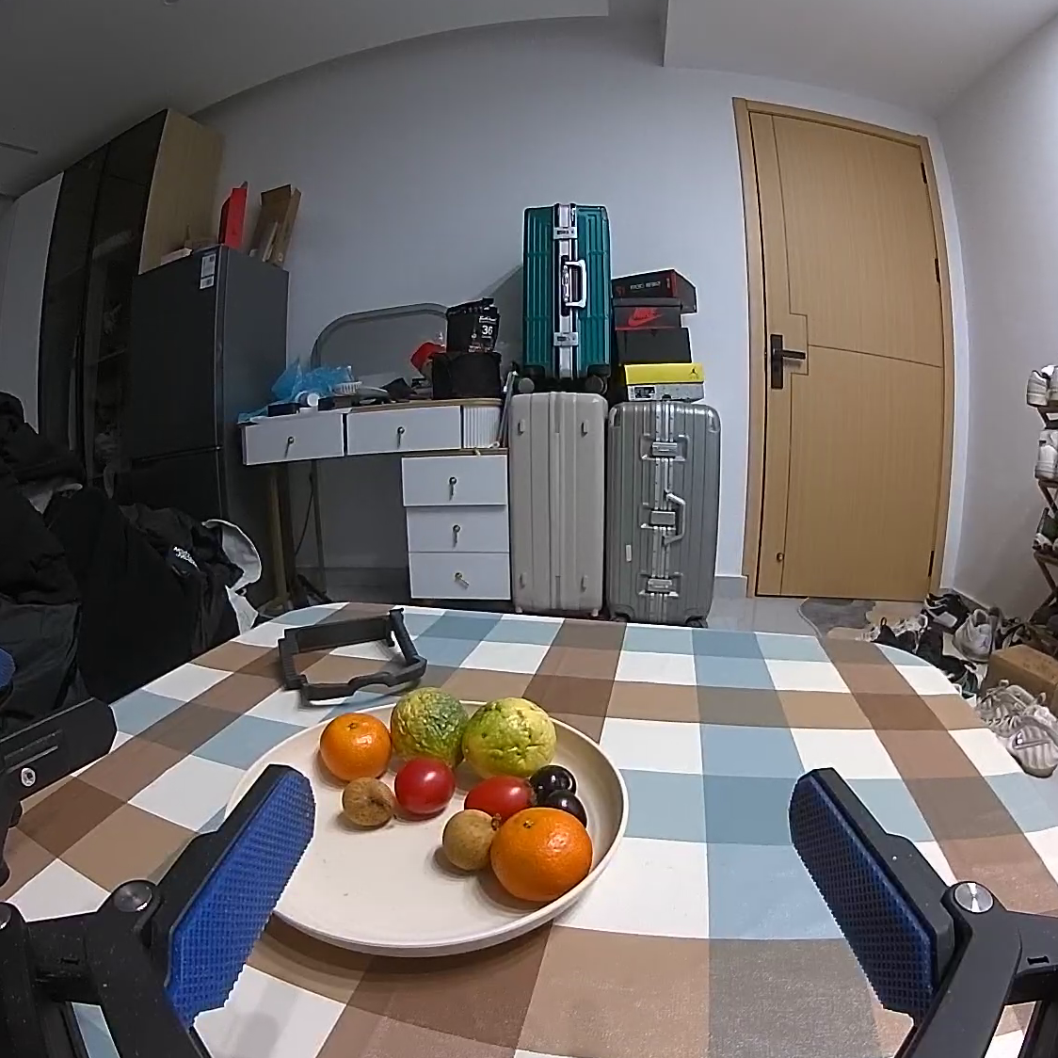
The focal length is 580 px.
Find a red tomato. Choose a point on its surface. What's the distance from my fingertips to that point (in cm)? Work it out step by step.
Where the fingertips would meet: pixel (557, 775), depth ≈ 12.9 cm
Red tomato: pixel (423, 785), depth ≈ 27.3 cm
Ahead = object depth − fingertip depth = 27.3 − 12.9 = 14.4 cm
Right of the fingertips ≈ -6.5 cm
Down from the fingertips ≈ 4.7 cm
Total distance = √(ahead² + right² + down²) = √(14.4² + (-6.5)² + 4.7²) = 16.5 cm
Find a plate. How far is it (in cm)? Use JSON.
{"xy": [371, 891], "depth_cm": 22.5}
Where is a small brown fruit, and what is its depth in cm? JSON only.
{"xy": [470, 832], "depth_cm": 23.6}
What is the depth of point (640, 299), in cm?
170.1
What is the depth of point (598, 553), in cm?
179.5
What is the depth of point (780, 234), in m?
1.81
